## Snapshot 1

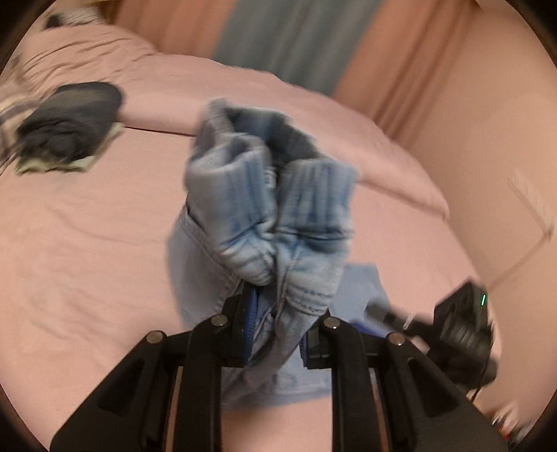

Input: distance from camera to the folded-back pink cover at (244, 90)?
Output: It's roughly 64.6 cm from the lens.
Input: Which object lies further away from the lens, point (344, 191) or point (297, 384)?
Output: Point (297, 384) is further.
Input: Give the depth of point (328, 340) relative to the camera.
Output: Depth: 7.2 cm.
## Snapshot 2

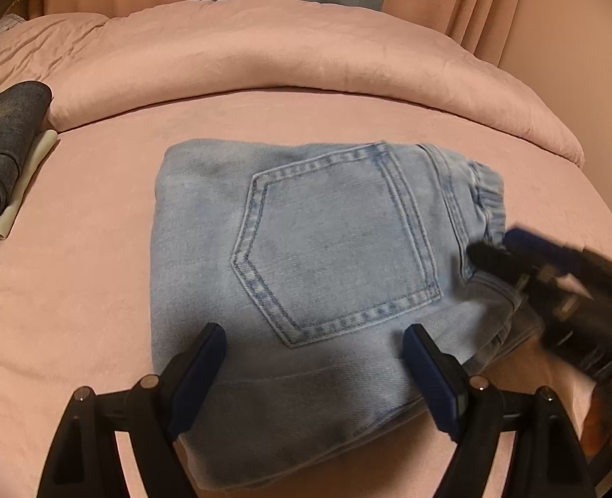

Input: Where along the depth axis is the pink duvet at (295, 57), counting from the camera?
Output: The camera is 25.0 cm from the pink duvet at (295, 57).
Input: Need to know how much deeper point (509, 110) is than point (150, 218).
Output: Roughly 15.4 cm farther from the camera.
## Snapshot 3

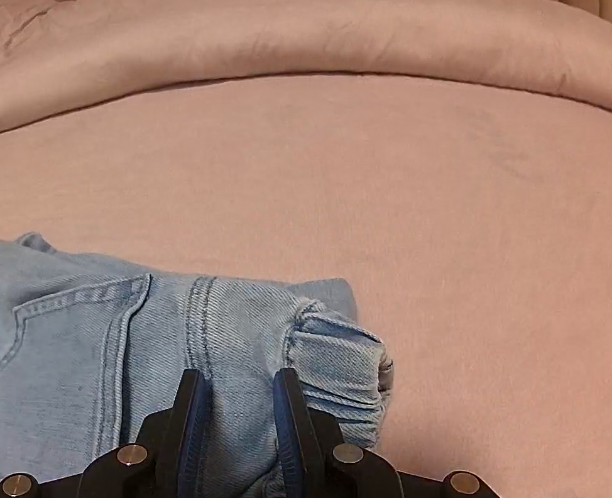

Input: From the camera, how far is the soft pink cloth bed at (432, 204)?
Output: I'd estimate 23.1 cm.
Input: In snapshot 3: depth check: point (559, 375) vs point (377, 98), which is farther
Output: Point (377, 98) lies farther out.
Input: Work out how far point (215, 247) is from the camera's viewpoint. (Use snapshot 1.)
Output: 8.8 cm or so.
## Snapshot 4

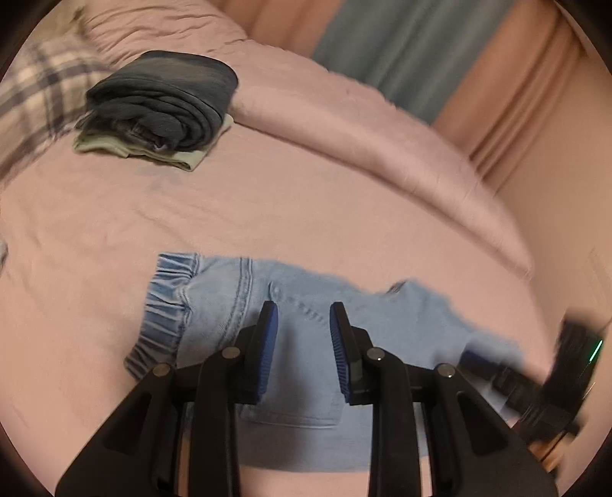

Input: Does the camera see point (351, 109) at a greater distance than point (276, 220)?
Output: Yes.
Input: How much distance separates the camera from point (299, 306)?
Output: Roughly 19.5 cm.
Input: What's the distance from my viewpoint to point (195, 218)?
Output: 24.0 cm or so.
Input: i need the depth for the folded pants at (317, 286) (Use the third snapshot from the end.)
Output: Looks like 12.5 cm.
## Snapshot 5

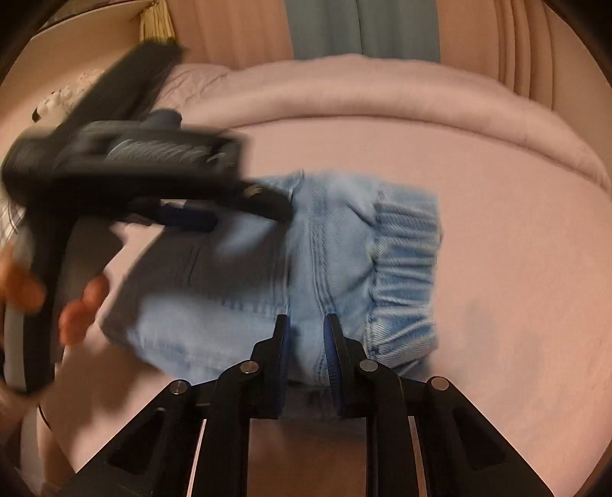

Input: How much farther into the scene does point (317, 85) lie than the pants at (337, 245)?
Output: My estimate is 25.9 cm.
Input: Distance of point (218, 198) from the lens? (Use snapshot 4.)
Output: The camera is 27.2 cm from point (218, 198).
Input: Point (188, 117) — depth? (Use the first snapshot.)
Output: 36.9 cm, roughly.
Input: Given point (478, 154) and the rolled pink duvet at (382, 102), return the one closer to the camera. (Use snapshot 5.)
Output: Closer: point (478, 154)
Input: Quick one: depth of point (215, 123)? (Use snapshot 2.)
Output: 22.2 cm or so.
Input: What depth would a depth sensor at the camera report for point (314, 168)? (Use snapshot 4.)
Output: Approximately 39.8 cm.
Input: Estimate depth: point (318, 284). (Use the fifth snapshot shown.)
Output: About 12.6 cm.
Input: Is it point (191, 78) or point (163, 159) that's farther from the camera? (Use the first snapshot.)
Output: Point (191, 78), it's more distant.
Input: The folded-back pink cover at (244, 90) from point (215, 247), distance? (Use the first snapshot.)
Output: Around 74.4 cm, point to point.
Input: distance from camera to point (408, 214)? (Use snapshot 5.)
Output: The depth is 12.2 cm.
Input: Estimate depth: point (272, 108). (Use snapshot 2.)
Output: The depth is 24.5 cm.
